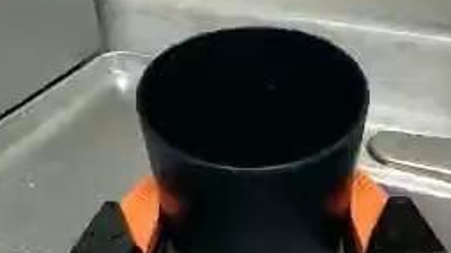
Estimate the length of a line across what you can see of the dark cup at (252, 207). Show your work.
True size: about 5.7 cm
Edges: (161, 190), (339, 225)
Size in the image = sqrt((339 - 161)^2 + (225 - 190)^2) = 181 px
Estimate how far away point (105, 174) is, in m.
0.395
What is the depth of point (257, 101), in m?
0.189
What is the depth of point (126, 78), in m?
0.542
